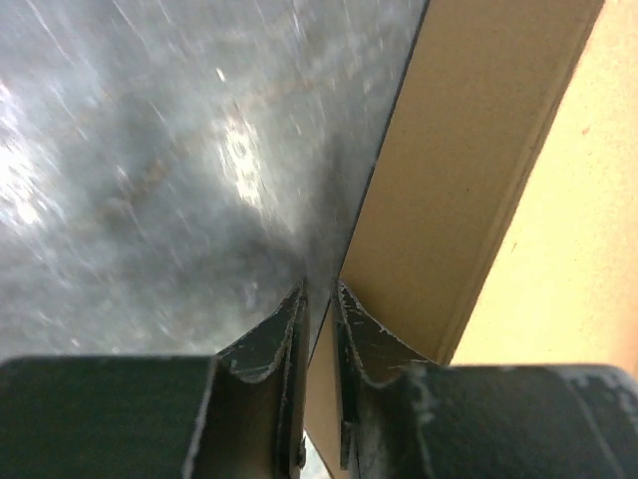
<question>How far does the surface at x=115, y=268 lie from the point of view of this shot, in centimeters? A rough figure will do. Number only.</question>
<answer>12</answer>
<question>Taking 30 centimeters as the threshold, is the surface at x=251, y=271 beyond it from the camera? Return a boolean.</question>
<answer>False</answer>
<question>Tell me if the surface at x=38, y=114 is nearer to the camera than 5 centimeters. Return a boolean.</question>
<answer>False</answer>
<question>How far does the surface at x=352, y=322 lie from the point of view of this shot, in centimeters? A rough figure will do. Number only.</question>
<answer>10</answer>
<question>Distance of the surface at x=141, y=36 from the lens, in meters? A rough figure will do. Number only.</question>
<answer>0.10</answer>
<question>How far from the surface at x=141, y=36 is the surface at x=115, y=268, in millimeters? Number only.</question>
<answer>65</answer>
